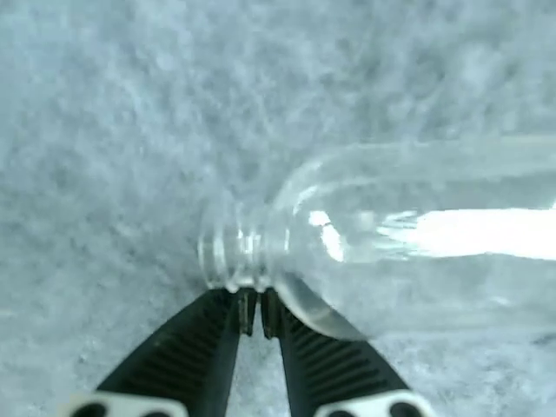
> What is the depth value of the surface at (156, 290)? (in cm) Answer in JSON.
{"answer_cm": 12.1}
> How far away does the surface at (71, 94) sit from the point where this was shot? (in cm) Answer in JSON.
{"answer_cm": 9.4}
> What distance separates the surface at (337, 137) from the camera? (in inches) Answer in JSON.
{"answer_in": 3.8}
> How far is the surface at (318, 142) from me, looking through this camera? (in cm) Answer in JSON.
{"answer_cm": 9.7}
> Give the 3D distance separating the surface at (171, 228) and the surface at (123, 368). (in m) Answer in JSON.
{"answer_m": 0.040}
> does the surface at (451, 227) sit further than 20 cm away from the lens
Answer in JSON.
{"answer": false}
